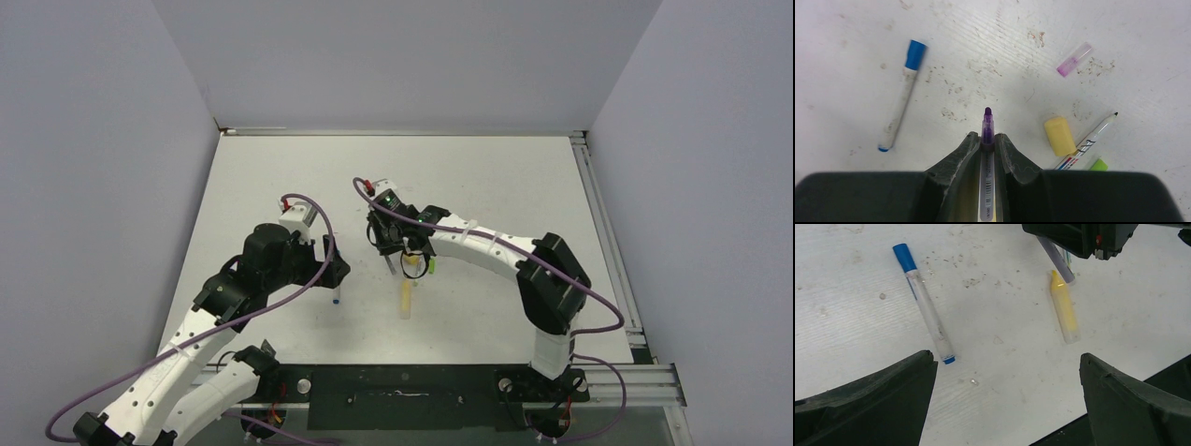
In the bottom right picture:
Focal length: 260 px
Q: Please estimate how far the white pen @ [929, 315] lies ahead of the gripper tips along its pointing axis. In cm, please. Leave out the unit.
A: 12.0
Q: Check whether the blue cap @ [903, 257] lies right of the TCP.
A: no
Q: Gripper needs to go left or right to reach the white pen @ [929, 315]?
A: left
Q: Approach-axis distance from fingertips to the blue cap @ [903, 257], please. In cm, please. Leave out the unit.
A: 15.9
